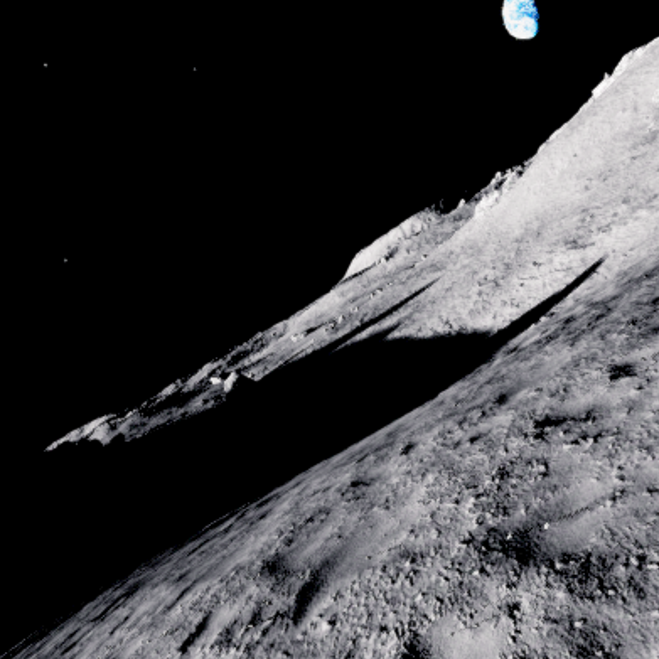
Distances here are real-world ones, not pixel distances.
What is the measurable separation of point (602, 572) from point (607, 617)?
0.35 meters

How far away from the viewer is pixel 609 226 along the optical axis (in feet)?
124

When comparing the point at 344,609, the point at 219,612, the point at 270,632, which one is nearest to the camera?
the point at 344,609

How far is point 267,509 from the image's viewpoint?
13.0 metres

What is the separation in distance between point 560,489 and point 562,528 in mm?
585

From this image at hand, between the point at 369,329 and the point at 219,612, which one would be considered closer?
the point at 219,612

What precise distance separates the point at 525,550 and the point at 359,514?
3.61 metres

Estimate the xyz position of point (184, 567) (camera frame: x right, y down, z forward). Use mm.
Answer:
(-2880, 4903, 11455)

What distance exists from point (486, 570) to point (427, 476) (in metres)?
2.98

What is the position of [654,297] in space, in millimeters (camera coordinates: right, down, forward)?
(5542, -546, 8481)

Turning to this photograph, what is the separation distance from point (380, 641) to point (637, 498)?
210 cm

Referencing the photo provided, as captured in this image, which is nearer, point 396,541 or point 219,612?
point 396,541

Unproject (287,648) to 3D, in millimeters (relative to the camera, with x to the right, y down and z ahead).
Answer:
(-333, 2747, 4642)

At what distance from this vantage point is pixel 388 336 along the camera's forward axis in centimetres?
6368

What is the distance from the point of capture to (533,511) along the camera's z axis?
13.3ft

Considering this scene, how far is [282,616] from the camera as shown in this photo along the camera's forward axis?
17.5 feet

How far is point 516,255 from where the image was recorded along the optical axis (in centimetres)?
5266

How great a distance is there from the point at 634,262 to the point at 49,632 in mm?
25887

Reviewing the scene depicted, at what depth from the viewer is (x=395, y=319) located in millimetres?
74628

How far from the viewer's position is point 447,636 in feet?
11.0

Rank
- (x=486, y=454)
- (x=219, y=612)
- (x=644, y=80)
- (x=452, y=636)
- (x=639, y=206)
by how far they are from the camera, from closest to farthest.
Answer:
(x=452, y=636), (x=486, y=454), (x=219, y=612), (x=639, y=206), (x=644, y=80)

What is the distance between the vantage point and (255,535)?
10.2m

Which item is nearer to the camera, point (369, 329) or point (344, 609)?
point (344, 609)
